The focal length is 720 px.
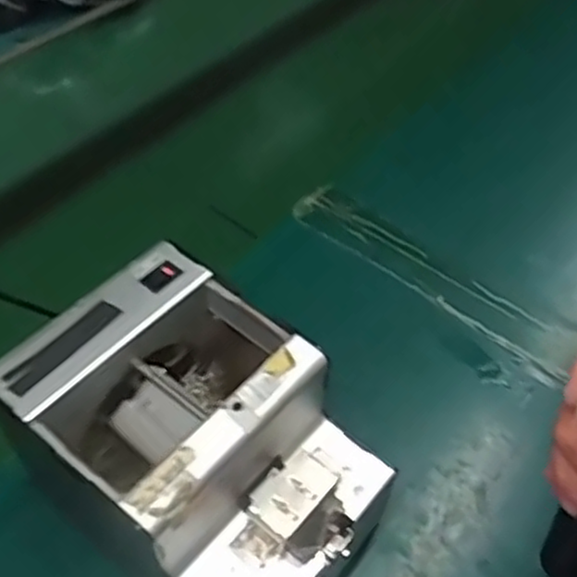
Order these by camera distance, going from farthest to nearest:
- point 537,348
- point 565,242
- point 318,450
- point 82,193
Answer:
1. point 82,193
2. point 565,242
3. point 537,348
4. point 318,450

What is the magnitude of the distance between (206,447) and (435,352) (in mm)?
261

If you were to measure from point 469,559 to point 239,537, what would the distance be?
0.532ft

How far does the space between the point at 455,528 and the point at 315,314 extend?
19.7cm

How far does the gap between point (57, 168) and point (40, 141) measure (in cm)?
7.1

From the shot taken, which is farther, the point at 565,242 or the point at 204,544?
the point at 565,242

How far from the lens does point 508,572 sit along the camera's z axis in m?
0.445

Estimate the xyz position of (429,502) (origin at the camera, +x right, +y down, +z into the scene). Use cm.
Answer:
(9.6, 14.5, 47.5)

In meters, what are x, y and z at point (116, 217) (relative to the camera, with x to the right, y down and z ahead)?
(-0.233, -0.097, 1.031)

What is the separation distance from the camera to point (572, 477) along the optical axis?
326 mm

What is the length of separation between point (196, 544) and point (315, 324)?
230 mm

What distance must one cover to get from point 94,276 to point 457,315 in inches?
23.40

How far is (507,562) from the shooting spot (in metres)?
0.448

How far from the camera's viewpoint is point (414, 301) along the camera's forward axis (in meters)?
0.583

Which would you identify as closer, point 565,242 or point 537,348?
point 537,348

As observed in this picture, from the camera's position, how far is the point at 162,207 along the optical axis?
3.561 feet

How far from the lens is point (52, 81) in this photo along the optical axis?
2.996 ft

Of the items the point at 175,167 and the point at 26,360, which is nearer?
the point at 26,360

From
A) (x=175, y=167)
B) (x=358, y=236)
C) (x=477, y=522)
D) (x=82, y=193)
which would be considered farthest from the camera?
(x=175, y=167)

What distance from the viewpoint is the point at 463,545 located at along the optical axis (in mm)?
456

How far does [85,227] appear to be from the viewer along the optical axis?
101.2 centimetres

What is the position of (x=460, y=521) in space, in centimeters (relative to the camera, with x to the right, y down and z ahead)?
(11.5, 15.7, 46.7)

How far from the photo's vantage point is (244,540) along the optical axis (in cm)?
38.3
